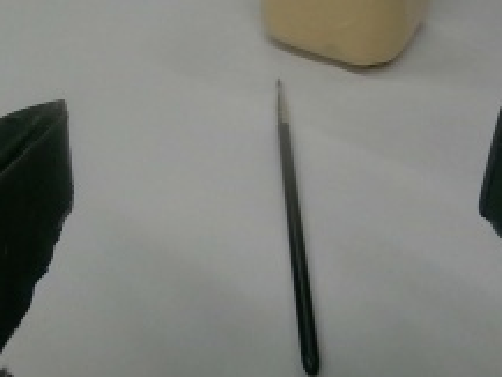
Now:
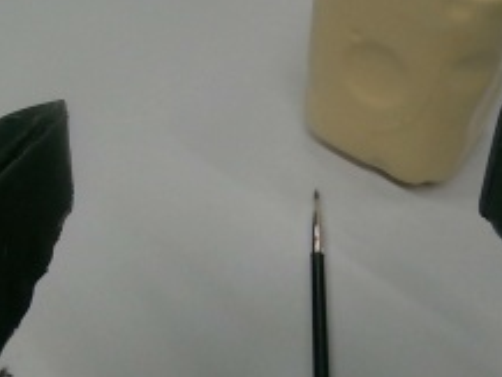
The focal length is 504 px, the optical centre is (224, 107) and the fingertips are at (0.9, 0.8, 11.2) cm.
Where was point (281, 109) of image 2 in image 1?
[241, 25]
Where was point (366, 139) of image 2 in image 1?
[318, 28]
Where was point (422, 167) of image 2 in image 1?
[369, 47]
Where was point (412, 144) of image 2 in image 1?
[359, 24]
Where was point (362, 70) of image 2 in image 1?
out of view
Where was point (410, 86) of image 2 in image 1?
out of view
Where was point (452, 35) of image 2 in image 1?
out of view
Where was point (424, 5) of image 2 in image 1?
out of view
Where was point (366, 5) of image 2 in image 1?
out of view
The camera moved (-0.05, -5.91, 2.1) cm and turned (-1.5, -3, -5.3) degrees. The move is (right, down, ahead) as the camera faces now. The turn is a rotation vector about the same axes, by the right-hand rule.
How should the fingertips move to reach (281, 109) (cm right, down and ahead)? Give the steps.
In image 1: (241, 25)
Lens distortion: small
Corrected for the turn = (241, 25) rotated by (1.5, 3, 5.3) degrees = (276, 14)
Disparity in y = 14 − 109 = -95 px
Pixels from centre = 14 − 107 = -93 px
Depth = (focal length × move down − pixels from centre × move ahead) / disparity = (504 × (-5.91) − (-93) × 2.1) / (-95) = (-2978.64 − (-195.3)) / (-95) = -2783.34 / (-95) = 29.3 cm
Right of the camera = (x − centre x) × depth / focal length = (281 − 224) × 29.3 / 504 = 3.3 cm
Down from the camera = (y − centre y) × depth / focal length = (109 − 107) × 29.3 / 504 = 0.1 cm
Offset = (right, down, depth) − fingertips = (3.3, 0.1, 29.3) − (0.9, 0.8, 11.2) = (2.4, -0.7, 18.1) cm
Between the fingers? no
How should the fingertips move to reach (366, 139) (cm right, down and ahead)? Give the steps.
In image 1: (318, 28)
Lens distortion: small
Corrected for the turn = (318, 28) rotated by (1.5, 3, 5.3) degrees = (354, 24)
Disparity in y = 24 − 139 = -115 px
Pixels from centre = 24 − 107 = -83 px
Depth = (focal length × move down − pixels from centre × move ahead) / disparity = (504 × (-5.91) − (-83) × 2.1) / (-115) = (-2978.64 − (-174.3)) / (-115) = -2804.34 / (-115) = 24.4 cm
Right of the camera = (x − centre x) × depth / focal length = (366 − 224) × 24.4 / 504 = 6.9 cm
Down from the camera = (y − centre y) × depth / focal length = (139 − 107) × 24.4 / 504 = 1.5 cm
Offset = (right, down, depth) − fingertips = (6.9, 1.5, 24.4) − (0.9, 0.8, 11.2) = (6.0, 0.7, 13.2) cm
Between the fingers? no
